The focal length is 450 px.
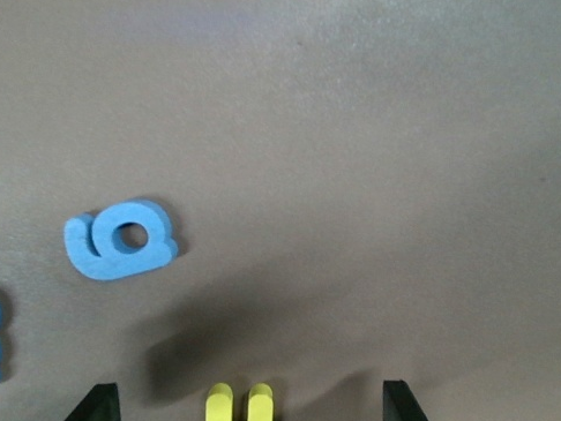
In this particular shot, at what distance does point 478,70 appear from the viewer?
0.149 meters

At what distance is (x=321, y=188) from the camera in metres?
0.152

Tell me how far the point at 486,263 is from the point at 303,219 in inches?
2.66

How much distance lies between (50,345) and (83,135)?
2.93 inches

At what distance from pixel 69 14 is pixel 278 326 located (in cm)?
12.4

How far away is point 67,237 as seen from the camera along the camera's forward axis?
14.2 centimetres

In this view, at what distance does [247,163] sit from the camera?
15.0 centimetres

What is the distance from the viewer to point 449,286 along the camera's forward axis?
15.8cm

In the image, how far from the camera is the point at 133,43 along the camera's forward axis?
0.144m

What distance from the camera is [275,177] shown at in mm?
151

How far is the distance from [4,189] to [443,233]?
0.150 m

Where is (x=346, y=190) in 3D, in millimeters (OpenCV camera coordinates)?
(23, -7, 152)

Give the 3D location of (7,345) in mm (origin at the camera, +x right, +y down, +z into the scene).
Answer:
(-96, 47, 154)

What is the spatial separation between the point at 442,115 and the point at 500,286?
0.065 meters

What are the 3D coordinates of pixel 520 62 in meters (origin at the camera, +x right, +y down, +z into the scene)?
(0.080, -0.049, 0.150)

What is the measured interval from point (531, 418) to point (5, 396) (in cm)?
19.5

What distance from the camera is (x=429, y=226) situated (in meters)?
0.155

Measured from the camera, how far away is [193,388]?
0.521 feet
